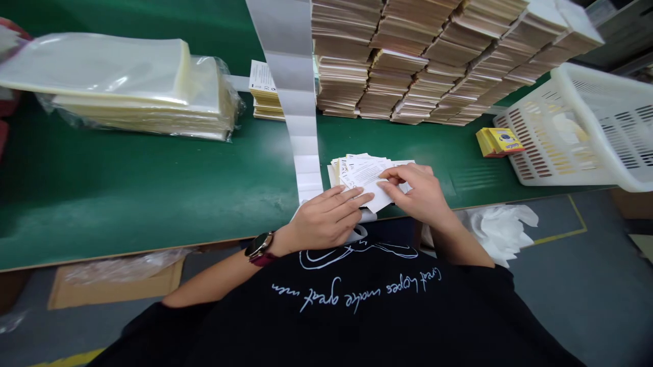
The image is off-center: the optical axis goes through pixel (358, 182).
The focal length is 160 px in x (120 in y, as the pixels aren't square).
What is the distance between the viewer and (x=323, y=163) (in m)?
0.301

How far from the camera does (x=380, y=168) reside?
0.839 ft

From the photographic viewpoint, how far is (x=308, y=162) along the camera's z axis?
28.5 centimetres

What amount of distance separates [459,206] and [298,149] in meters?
0.381

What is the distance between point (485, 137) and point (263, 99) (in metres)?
0.509

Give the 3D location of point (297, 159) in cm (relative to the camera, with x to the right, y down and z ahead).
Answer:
(-10.7, -5.4, 28.1)

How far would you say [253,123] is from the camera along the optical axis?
290mm

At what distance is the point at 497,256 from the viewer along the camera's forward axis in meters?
0.500

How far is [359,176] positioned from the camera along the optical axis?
9.57 inches

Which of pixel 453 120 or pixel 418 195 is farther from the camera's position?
pixel 453 120

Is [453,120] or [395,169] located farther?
[453,120]

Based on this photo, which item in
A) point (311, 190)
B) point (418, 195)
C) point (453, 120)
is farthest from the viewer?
point (453, 120)

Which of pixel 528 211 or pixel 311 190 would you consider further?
pixel 528 211

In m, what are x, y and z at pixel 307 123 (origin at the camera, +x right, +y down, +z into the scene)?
(-0.077, -0.117, 0.238)

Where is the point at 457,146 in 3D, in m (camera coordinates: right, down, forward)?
(0.254, -0.127, 0.413)

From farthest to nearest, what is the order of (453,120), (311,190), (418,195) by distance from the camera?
(453,120) → (311,190) → (418,195)

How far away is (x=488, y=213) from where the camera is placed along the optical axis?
45.4 centimetres

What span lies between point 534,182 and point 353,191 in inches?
19.38

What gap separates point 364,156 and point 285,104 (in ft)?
0.515

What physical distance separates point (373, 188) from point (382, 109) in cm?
24.4

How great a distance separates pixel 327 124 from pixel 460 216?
53.1cm

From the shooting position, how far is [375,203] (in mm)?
239

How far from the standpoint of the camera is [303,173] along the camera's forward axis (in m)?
0.286
